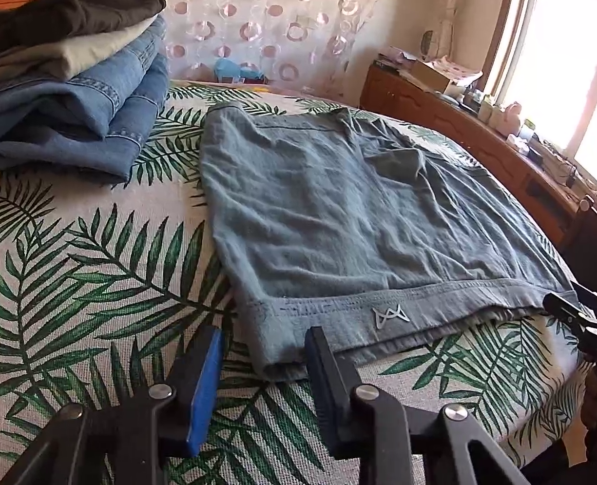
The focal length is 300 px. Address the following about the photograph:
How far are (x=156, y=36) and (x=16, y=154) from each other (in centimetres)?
20.8

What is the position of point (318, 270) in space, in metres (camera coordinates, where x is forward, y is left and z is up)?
(0.163, -0.011, -0.015)

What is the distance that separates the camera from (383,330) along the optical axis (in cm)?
14.7

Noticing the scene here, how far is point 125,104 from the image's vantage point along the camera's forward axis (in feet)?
0.663

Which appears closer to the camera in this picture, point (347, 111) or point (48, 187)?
point (48, 187)

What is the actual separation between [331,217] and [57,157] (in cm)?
18.6

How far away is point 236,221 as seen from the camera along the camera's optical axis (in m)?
0.175

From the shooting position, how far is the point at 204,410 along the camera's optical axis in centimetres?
7.1

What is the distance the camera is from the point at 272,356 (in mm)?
111

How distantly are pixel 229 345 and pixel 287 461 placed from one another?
5.7 cm

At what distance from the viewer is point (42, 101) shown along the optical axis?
0.121 m

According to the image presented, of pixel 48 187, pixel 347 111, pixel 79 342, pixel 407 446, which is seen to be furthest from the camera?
pixel 347 111

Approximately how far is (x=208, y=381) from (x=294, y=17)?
2173 mm

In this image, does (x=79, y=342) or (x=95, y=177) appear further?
(x=95, y=177)

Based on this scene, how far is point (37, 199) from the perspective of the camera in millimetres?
151

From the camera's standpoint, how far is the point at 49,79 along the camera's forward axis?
0.123 metres

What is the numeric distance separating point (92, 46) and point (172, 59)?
6.233 ft

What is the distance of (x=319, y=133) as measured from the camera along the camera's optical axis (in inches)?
12.26

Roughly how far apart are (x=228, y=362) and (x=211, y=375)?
0.117 feet

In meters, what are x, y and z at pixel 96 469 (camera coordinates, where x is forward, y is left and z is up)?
(0.046, 0.049, -0.056)

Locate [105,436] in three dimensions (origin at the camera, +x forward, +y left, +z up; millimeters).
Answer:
(53, 48, -49)

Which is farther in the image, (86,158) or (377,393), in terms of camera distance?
(86,158)

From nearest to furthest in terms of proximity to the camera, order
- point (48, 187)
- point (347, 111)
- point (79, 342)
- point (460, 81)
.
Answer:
point (79, 342) → point (48, 187) → point (347, 111) → point (460, 81)
